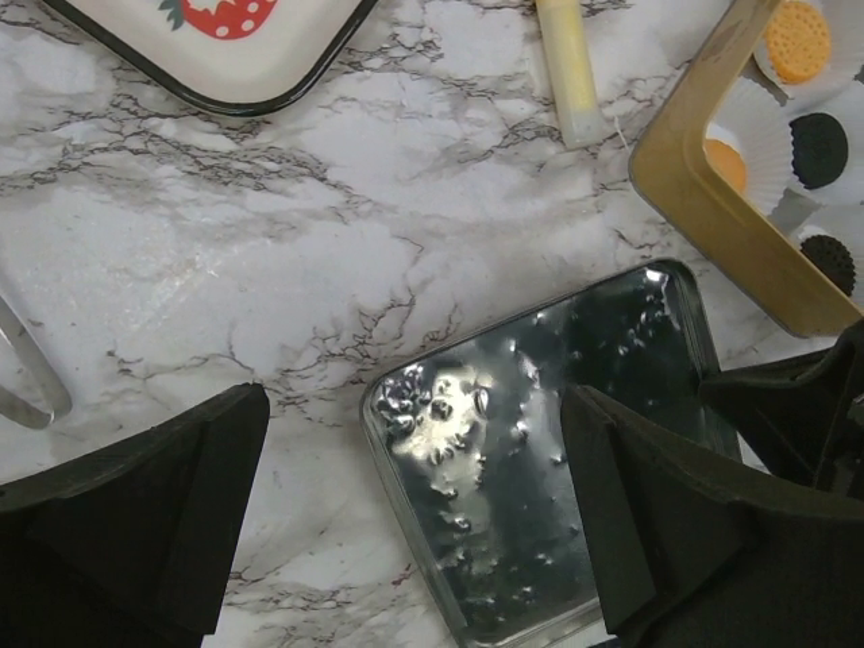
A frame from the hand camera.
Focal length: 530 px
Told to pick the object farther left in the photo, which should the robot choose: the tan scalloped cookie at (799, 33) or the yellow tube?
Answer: the yellow tube
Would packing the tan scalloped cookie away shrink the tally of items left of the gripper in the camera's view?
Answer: no
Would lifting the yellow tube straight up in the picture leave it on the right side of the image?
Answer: yes
